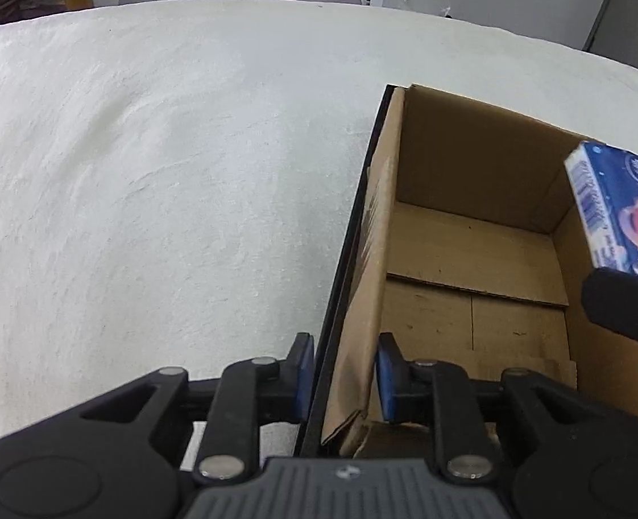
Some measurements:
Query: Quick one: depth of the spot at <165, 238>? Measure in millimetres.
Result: 267 mm
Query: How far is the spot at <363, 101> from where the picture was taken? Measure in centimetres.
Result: 37.3 cm
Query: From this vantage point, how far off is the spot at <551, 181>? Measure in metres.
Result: 0.233 m
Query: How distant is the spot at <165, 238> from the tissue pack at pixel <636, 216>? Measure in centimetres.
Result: 25.9 cm
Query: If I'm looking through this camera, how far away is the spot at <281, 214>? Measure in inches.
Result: 11.2 in
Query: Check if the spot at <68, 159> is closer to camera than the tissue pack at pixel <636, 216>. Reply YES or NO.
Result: NO
